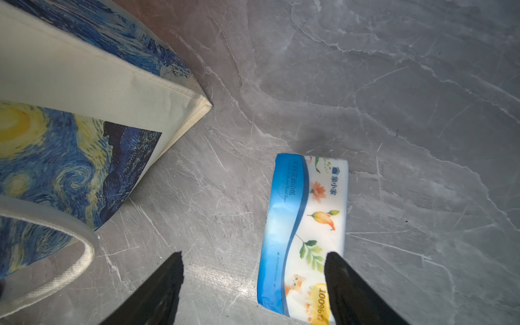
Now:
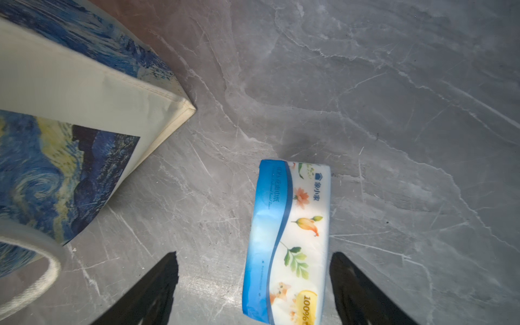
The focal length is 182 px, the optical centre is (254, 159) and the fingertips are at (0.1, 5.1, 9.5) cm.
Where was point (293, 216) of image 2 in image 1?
[309, 210]
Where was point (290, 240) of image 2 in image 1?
[306, 233]
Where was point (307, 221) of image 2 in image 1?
[323, 215]
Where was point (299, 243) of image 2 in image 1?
[314, 236]
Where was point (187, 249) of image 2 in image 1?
[202, 241]
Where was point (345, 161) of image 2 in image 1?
[362, 157]
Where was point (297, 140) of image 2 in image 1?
[313, 136]
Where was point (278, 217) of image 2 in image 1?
[294, 210]
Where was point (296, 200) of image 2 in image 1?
[312, 194]
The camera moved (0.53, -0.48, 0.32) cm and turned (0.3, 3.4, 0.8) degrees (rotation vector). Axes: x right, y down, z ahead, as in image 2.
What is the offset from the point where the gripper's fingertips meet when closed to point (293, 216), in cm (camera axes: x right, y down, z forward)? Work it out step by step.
Same point in image 1: (309, 210)
Lens distortion: small
Corrected for the turn = (309, 210) rotated by (-0.3, -3.4, -0.8) degrees = (298, 210)
Shift in y = 210 - 216 = -6 px, too small to triangulate
Estimated depth ~ 16.1 cm
Right of the camera ~ 3.5 cm
Down from the camera ~ 4.7 cm
Offset = (right, down, depth) - fingertips = (3.5, 4.7, 16.1) - (0.1, 5.1, 9.5) = (3.4, -0.4, 6.6) cm
Between the fingers? no
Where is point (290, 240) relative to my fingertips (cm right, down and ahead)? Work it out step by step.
Same point in image 1: (306, 233)
Lens distortion: small
Corrected for the turn = (306, 233) rotated by (-0.3, -3.4, -0.8) degrees = (296, 232)
Shift in y = 232 - 240 = -8 px, too small to triangulate
Estimated depth ~ 15.8 cm
Right of the camera ~ 3.1 cm
Down from the camera ~ 6.6 cm
Offset = (right, down, depth) - fingertips = (3.1, 6.6, 15.8) - (0.1, 5.1, 9.5) = (3.0, 1.5, 6.3) cm
Between the fingers? no
